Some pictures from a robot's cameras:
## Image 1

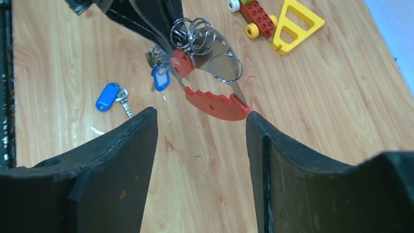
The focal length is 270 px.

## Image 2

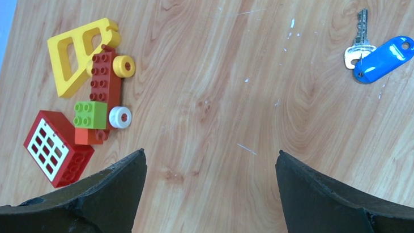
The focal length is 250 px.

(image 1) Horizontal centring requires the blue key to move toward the right.
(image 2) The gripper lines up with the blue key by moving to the right.
